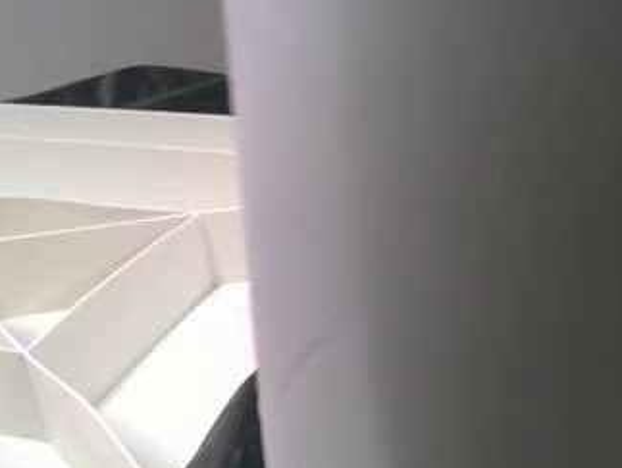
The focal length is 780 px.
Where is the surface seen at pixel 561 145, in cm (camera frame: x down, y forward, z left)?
(-0.6, 4.7, -1.6)

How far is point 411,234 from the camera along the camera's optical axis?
0.176ft

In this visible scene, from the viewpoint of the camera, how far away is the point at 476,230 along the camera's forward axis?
51 mm

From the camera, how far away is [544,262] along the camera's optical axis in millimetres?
49

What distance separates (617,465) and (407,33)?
33mm

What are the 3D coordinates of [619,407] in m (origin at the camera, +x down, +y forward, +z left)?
(0.012, 0.051, -0.021)

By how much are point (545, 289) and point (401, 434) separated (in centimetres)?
1.6

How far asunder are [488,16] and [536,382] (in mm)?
25

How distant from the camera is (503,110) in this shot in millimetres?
48

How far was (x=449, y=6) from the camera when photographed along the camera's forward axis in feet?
0.159

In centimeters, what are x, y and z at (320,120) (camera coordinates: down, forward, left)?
(-0.8, 5.7, -0.1)

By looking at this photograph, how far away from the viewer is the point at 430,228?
0.053m

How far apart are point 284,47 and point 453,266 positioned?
0.021 metres

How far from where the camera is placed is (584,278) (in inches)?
1.92

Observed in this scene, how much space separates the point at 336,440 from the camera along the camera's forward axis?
0.201 feet

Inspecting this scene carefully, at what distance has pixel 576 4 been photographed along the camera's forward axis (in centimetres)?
4.5
